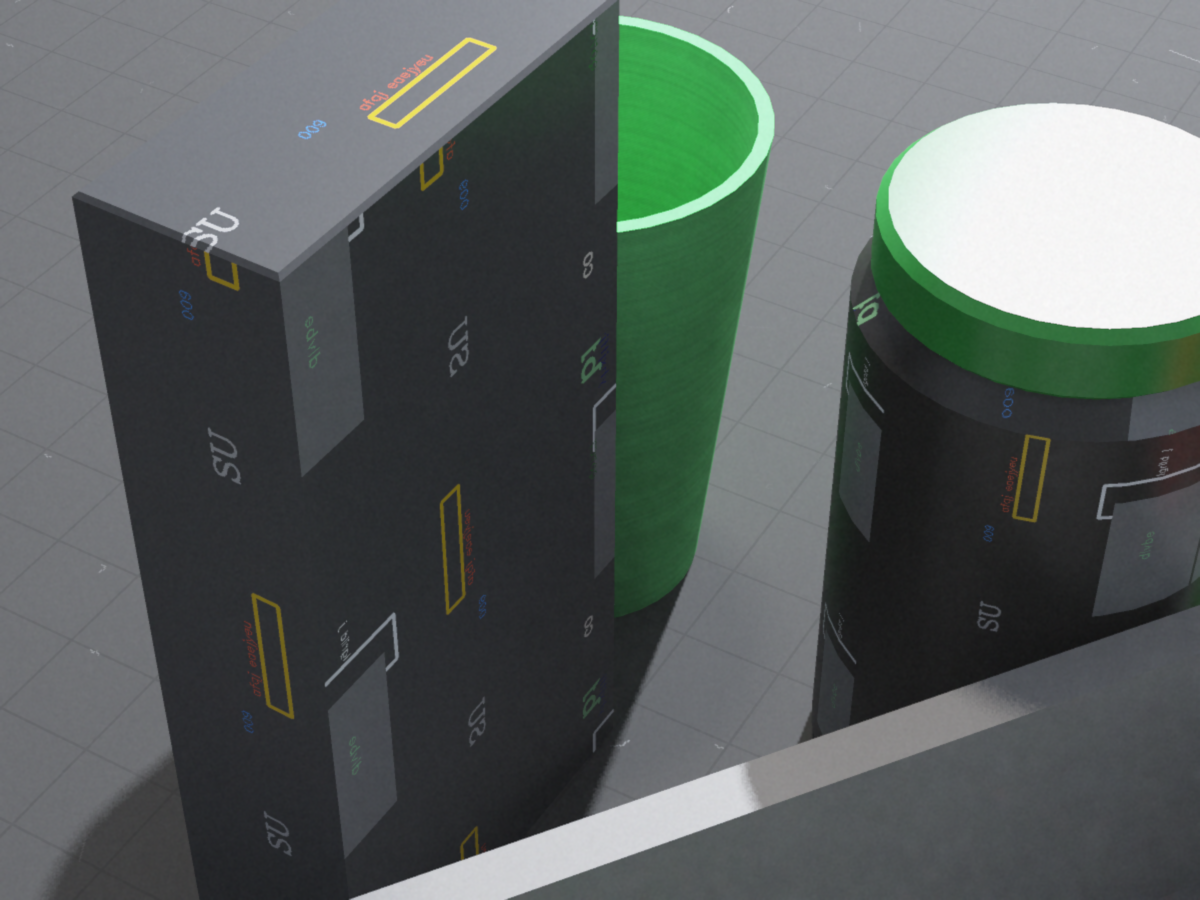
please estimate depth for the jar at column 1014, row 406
That's 0.384 m.
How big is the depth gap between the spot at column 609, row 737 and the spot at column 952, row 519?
The spot at column 609, row 737 is 0.087 m farther back.
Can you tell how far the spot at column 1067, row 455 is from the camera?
That's 0.384 m.
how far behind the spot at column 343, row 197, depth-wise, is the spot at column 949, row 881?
Looks like 0.087 m.
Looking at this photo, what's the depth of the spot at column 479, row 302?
Maybe 0.369 m.
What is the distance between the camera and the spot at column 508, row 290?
0.376 m from the camera.
